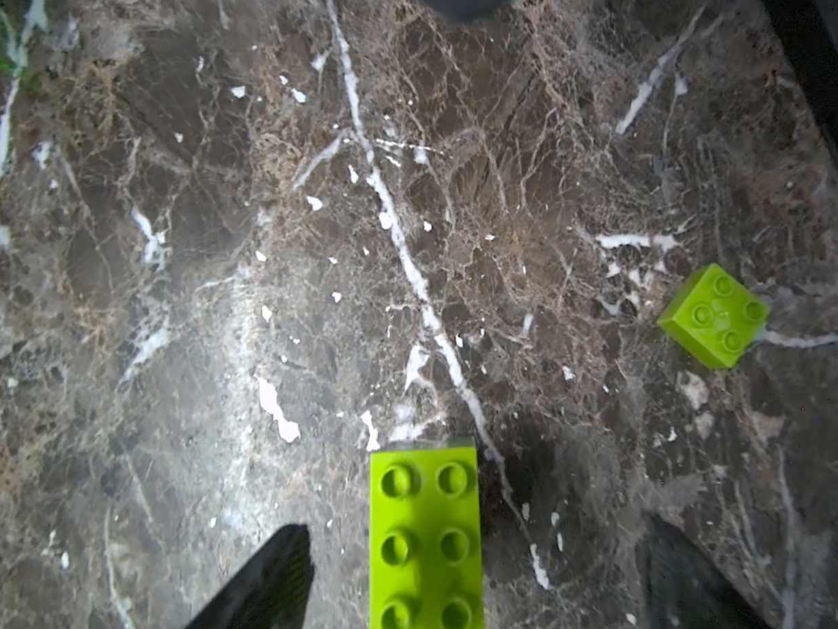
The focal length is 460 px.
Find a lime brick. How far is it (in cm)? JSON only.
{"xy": [425, 539], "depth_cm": 12.9}
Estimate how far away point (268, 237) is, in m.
0.224
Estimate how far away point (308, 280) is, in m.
0.221
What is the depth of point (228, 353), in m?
0.215
